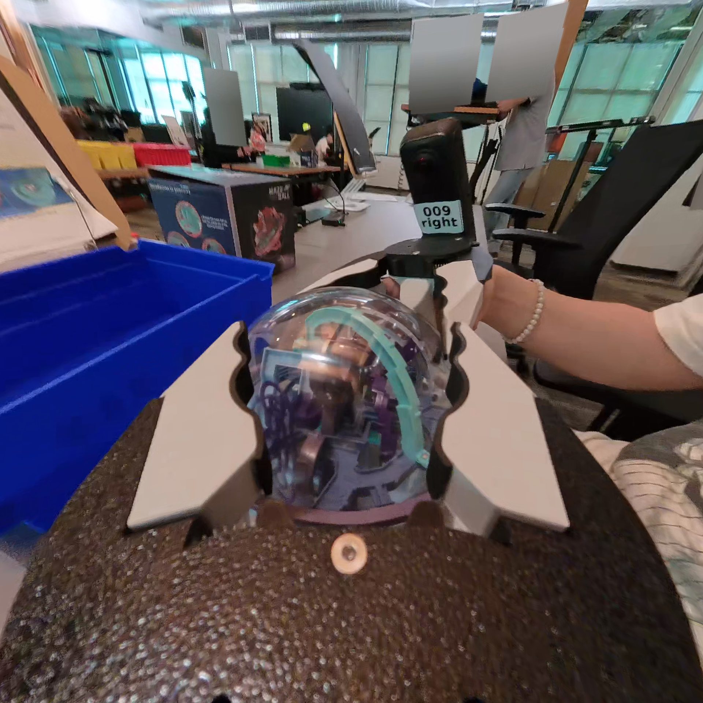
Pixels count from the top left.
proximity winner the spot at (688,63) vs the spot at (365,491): The spot at (365,491).
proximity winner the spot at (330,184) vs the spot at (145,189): The spot at (145,189).
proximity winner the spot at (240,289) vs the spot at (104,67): The spot at (240,289).
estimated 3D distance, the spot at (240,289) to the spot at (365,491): 0.24 m.
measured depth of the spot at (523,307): 0.33 m.
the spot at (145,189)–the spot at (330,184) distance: 2.80 m.
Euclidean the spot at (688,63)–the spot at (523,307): 5.15 m.
